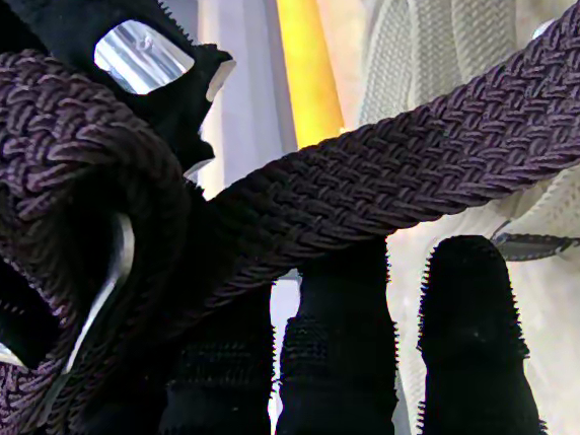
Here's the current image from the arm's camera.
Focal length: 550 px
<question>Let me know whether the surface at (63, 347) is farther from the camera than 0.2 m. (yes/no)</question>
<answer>No</answer>
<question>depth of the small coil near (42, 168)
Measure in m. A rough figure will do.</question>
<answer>0.08</answer>
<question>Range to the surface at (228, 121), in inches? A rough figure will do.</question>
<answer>26</answer>
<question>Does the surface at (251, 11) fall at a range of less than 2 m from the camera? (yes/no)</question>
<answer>Yes</answer>
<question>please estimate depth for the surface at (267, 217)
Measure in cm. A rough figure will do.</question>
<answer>11</answer>
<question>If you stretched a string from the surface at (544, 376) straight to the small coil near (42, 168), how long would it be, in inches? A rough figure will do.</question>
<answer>11</answer>
